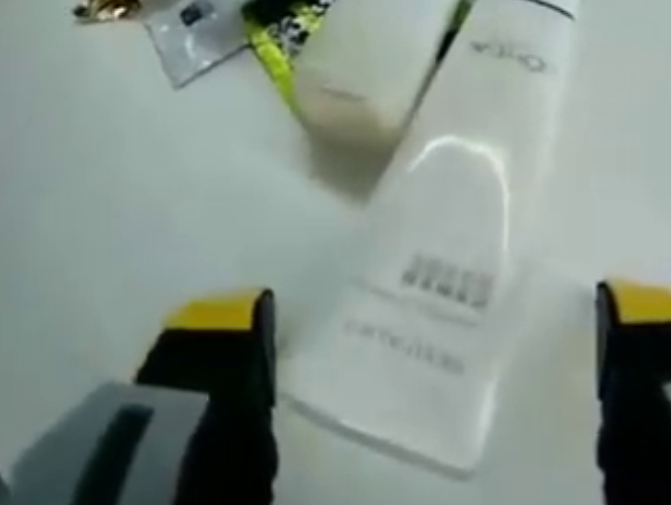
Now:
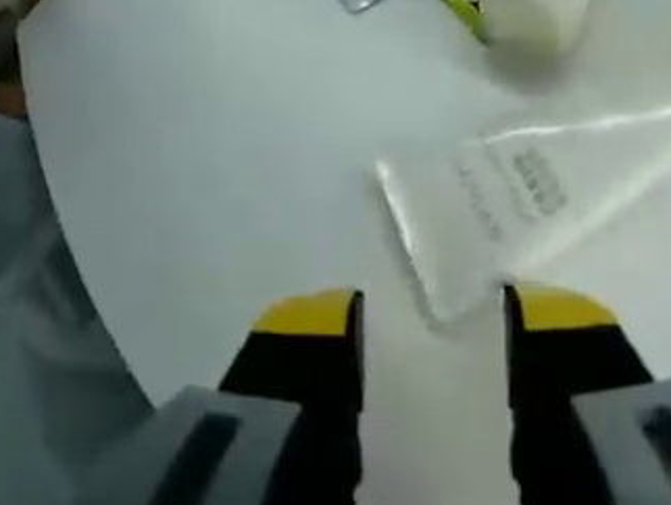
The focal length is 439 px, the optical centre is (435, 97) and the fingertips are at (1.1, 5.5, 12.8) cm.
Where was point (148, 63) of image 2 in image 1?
out of view
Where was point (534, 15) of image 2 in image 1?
[349, 103]
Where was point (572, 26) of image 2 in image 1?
[398, 108]
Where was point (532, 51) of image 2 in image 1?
[352, 142]
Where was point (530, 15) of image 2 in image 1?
[344, 103]
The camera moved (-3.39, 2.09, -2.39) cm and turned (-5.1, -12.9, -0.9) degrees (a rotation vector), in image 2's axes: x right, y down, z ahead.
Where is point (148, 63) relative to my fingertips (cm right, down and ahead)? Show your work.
Match in image 1: out of view, so can't triangulate
Estimated depth ≈ 23.1 cm
Right of the camera ≈ -17.9 cm
Down from the camera ≈ -2.1 cm
Offset = (right, down, depth) - fingertips = (-17.9, -2.1, 23.1) - (1.1, 5.5, 12.8) = (-19.0, -7.6, 10.3) cm
Between the fingers? no
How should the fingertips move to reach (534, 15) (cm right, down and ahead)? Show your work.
Match in image 1: (349, 103)
Lens distortion: small
Without the rotation = (349, 103) rotated by (5.1, 12.9, 0.9) degrees = (449, 63)
Disparity in x = 449 - 534 = -85 px
Pixels from centre = 449 - 435 = 14 px
Depth = (focal length * move right - pixels from centre * move ahead) / disparity = (439 * (-3.39) - 14 * (-2.39)) / (-85) = (-1488.21 - (-33.46)) / (-85) = -1454.75 / (-85) = 17.1 cm
Right of the camera = (x - centre x) * depth / focal length = (534 - 435) * 17.1 / 439 = 3.9 cm
Down from the camera = (y - centre y) * depth / focal length = (15 - 97) * 17.1 / 439 = -3.2 cm
Offset = (right, down, depth) - fingertips = (3.9, -3.2, 17.1) - (1.1, 5.5, 12.8) = (2.8, -8.7, 4.3) cm
Between the fingers? no
